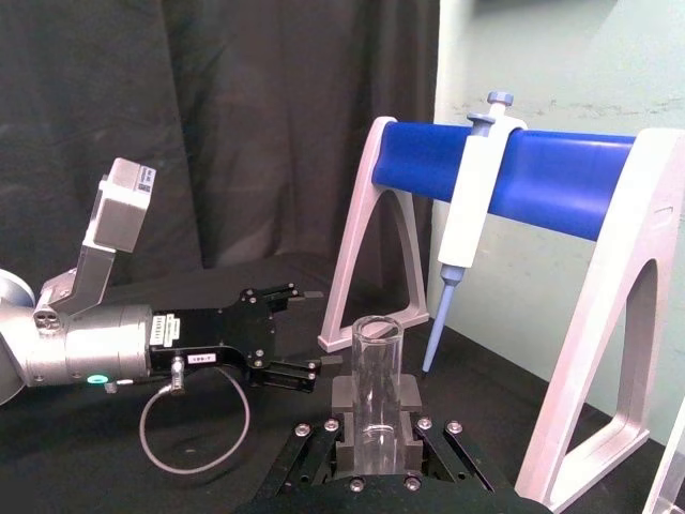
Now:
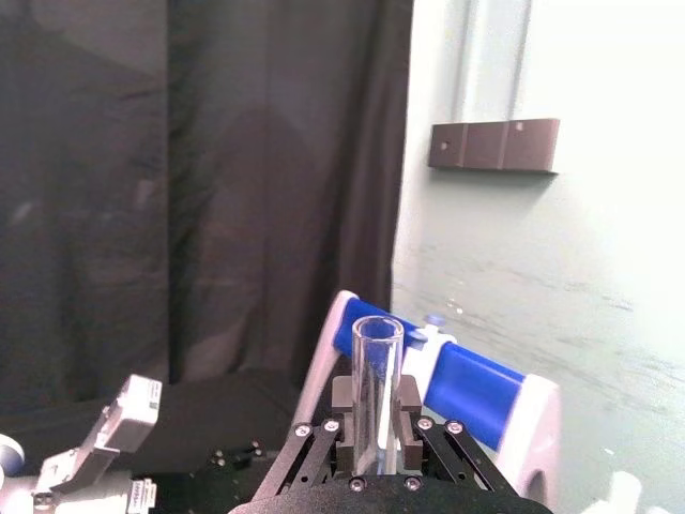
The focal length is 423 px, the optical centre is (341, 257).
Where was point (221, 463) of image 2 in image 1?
[252, 300]
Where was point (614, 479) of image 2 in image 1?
out of view
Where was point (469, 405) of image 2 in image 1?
[552, 195]
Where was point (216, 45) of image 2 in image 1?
out of view
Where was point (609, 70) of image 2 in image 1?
out of view
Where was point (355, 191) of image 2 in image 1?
[385, 40]
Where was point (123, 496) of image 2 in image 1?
[141, 325]
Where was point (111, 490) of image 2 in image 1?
[127, 320]
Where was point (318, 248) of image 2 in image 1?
[348, 113]
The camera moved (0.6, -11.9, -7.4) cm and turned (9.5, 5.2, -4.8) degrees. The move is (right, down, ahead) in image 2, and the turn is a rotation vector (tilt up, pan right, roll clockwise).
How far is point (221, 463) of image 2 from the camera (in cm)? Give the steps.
Match in image 1: (252, 300)
Lens distortion: small
Without the rotation = (252, 300) rotated by (-9.5, -5.2, 4.8) degrees = (201, 365)
Disparity in y = 365 - 463 = -98 px
Pixels from centre = 365 - 257 = 108 px
Depth = (focal length * move down - pixels from centre * move ahead) / disparity = (423 * (-11.9) - 108 * (-7.4)) / (-98) = (-5033.7 - (-799.2)) / (-98) = -4234.5 / (-98) = 43.2 cm
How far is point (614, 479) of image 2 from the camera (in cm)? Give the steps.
Match in image 1: out of view, so can't triangulate
Depth by eye ~ 66.0 cm
